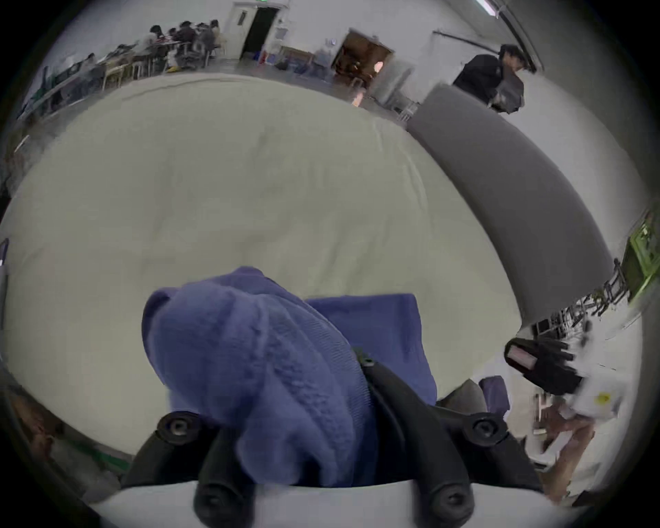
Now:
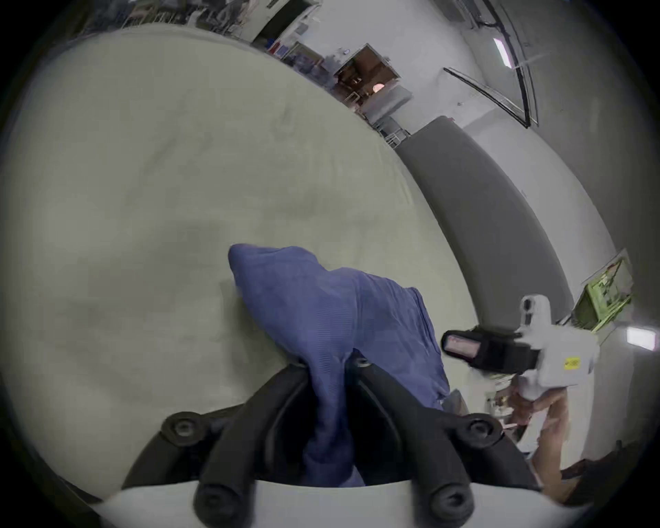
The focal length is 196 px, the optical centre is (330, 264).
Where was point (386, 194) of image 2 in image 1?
[383, 184]
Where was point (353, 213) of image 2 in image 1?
[332, 220]
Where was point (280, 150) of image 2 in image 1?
[252, 184]
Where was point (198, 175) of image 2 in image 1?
[184, 234]
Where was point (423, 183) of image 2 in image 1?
[438, 157]
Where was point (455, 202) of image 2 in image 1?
[474, 170]
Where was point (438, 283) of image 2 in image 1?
[454, 267]
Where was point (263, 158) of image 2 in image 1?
[236, 199]
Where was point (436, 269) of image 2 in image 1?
[452, 251]
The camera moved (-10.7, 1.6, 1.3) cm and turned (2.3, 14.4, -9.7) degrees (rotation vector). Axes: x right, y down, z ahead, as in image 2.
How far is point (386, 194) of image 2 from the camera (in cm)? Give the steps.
In image 1: (383, 184)
Lens distortion: too large to triangulate
Estimated depth ~ 50.5 cm
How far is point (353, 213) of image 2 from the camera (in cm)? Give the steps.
In image 1: (332, 220)
Lens distortion: small
Without the rotation = (332, 220) rotated by (-2.3, -14.4, 9.7) degrees = (289, 224)
Parallax in x = 289 - 353 = -64 px
Pixels from centre = 289 - 330 = -41 px
Depth = (focal length * move right - pixels from centre * move ahead) / parallax = (196 * (-10.7) - (-41) * 1.3) / (-64) = (-2097.2 - (-53.3)) / (-64) = -2043.9 / (-64) = 31.9 cm
